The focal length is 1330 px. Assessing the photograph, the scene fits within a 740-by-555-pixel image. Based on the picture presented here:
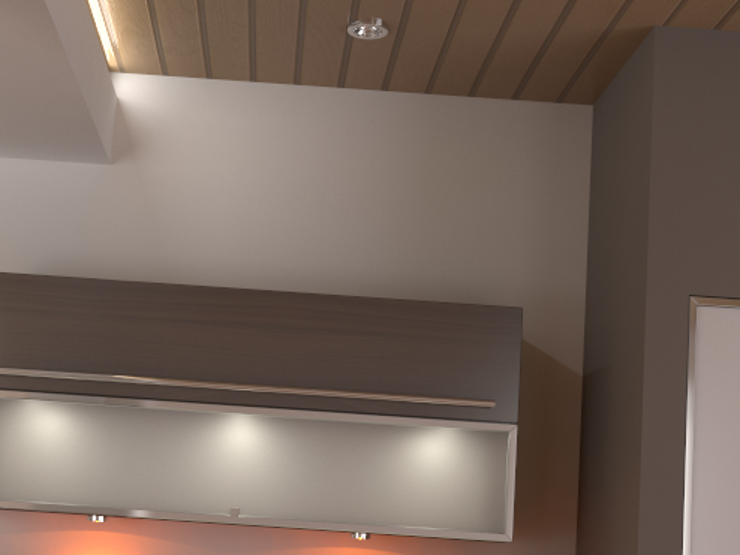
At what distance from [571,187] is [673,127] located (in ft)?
2.00

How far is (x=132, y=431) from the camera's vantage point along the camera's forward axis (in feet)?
10.8

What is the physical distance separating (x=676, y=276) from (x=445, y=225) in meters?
0.80

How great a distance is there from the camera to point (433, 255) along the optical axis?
12.3ft

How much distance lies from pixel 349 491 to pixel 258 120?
1.12 metres

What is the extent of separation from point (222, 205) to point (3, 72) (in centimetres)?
88

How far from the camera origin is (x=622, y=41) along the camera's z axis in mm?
3393

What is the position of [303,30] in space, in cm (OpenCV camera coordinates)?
(-17, -62, 341)

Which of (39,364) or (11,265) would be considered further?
(11,265)

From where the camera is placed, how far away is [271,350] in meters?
3.35

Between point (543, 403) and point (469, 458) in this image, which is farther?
point (543, 403)

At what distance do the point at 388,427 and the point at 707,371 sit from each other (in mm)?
779

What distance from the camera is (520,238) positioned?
378cm

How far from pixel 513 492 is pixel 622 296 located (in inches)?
22.1

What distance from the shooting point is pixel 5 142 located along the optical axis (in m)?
3.56

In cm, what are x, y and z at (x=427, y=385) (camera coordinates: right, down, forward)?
(15, 27, 336)

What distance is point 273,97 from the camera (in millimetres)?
3802

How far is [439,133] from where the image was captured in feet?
12.5

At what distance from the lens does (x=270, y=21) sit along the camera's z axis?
336cm

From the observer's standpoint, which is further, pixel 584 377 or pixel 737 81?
pixel 584 377

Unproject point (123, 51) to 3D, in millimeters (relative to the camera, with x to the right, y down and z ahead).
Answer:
(-669, -612, 3615)
